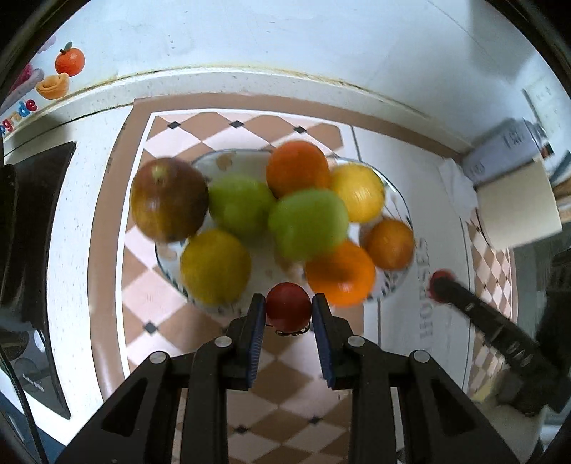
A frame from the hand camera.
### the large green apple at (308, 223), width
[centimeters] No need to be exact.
5

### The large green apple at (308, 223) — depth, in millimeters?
141

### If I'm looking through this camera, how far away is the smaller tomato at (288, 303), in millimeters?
118

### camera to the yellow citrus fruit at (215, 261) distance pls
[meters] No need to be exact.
0.14

